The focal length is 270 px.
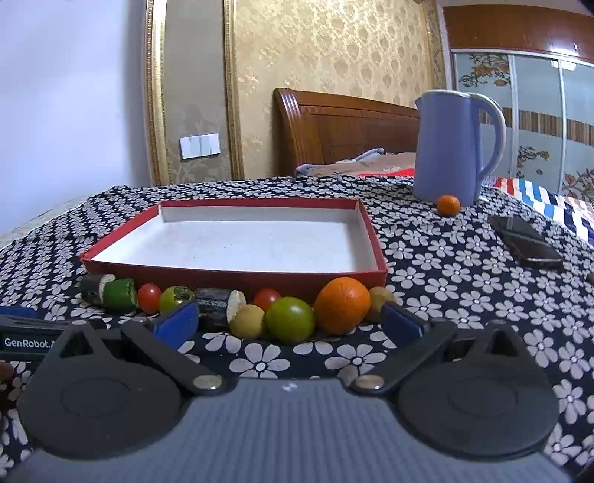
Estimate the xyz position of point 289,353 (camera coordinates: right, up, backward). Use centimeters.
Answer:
(0.1, -7.8, -17.2)

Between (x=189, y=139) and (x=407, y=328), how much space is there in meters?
1.139

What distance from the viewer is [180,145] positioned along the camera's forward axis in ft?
3.385

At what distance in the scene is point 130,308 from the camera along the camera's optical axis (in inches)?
8.72

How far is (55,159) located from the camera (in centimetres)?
76.4

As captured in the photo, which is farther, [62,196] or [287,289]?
[62,196]

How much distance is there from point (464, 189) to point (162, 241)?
1.769 ft

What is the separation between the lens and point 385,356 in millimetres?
157

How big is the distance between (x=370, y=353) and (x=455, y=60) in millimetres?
3954

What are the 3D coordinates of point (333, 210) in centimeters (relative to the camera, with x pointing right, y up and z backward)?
(6.3, 3.5, -38.9)

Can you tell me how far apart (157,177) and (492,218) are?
3.569 feet

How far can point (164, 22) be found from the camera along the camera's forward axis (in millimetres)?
805

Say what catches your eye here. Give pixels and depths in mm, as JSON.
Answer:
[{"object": "green fruit", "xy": [290, 319], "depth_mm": 182}, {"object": "orange", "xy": [343, 305], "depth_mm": 179}, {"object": "empty red tray", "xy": [237, 275], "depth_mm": 229}]

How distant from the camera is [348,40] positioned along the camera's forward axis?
4.825 feet

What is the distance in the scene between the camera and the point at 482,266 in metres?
0.260

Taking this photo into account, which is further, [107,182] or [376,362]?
[107,182]

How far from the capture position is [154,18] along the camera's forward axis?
0.757 m
